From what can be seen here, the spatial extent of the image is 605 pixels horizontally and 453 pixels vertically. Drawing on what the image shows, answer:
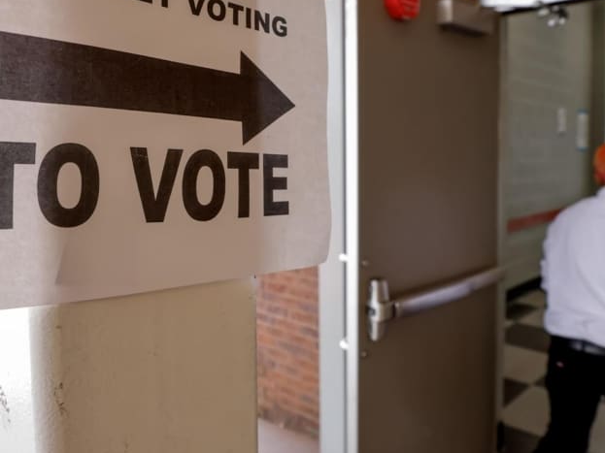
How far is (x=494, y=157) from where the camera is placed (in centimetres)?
235

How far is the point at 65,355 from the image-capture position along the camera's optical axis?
1.99ft

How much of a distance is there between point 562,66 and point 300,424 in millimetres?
4887

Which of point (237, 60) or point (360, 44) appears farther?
point (360, 44)

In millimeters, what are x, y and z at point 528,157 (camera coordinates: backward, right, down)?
(-5206, 2267, -695)

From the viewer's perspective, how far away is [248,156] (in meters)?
0.71

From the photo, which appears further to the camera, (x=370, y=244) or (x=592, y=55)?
(x=592, y=55)

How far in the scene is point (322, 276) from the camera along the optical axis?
2.59 metres

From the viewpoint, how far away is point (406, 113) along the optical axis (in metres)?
1.89

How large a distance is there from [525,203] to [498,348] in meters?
3.20

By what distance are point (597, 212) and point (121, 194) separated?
75.0 inches

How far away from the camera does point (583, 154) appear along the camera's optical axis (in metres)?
6.50

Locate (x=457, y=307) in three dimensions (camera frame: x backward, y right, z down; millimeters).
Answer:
(-2209, 648, 334)

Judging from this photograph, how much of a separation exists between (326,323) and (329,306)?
0.09 m

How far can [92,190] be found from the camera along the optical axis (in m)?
0.58

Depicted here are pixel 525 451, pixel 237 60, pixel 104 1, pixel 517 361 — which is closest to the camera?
pixel 104 1

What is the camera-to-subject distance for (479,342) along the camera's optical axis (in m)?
2.38

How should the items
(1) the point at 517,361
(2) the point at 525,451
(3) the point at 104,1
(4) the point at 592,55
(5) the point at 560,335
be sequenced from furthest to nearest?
(4) the point at 592,55
(1) the point at 517,361
(2) the point at 525,451
(5) the point at 560,335
(3) the point at 104,1

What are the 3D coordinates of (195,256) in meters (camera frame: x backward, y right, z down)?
(-0.67, -0.13, 0.04)

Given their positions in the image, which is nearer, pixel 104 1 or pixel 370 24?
pixel 104 1

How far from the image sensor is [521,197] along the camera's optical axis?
5.22 m

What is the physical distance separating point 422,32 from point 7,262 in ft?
5.71

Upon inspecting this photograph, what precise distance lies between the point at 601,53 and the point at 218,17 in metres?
7.29
